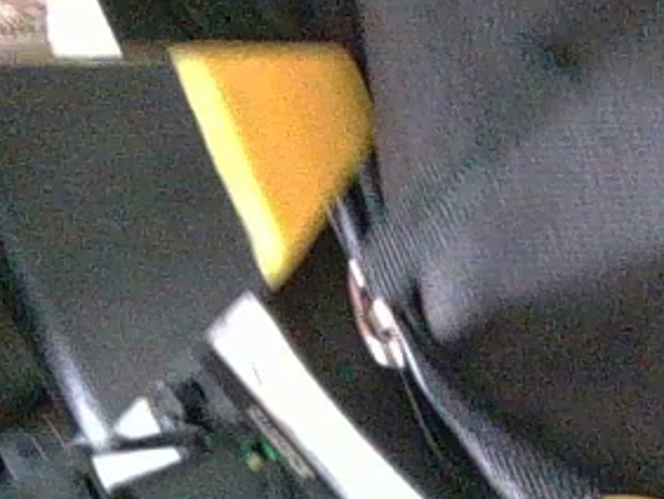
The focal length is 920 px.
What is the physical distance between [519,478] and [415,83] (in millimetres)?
60

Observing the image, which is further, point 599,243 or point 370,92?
point 370,92

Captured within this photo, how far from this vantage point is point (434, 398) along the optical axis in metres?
0.144

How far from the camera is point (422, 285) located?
14.2 centimetres

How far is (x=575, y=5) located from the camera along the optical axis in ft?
0.382

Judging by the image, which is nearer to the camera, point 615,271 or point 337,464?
point 615,271

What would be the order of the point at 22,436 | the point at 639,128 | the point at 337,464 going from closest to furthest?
the point at 639,128 < the point at 22,436 < the point at 337,464

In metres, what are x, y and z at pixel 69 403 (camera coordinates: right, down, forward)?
(-0.037, 0.022, 0.135)

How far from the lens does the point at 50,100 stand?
12.3 centimetres

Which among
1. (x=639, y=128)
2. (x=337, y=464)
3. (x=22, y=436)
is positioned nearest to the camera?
(x=639, y=128)

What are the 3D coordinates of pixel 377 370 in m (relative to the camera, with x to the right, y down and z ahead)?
(0.008, 0.019, 0.151)

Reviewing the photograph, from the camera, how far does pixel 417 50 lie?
0.137m

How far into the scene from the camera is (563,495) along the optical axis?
12.6cm

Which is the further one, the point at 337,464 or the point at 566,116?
the point at 337,464

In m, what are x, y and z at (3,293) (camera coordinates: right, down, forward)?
(-0.046, 0.006, 0.133)

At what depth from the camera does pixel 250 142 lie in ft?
0.439

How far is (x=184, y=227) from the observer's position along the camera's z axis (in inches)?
5.25

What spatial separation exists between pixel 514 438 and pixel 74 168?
73mm

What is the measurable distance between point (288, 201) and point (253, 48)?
0.110 feet

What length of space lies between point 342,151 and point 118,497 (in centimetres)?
27.1

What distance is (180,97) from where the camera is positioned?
0.424 feet

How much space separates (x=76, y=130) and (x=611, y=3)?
0.237 feet
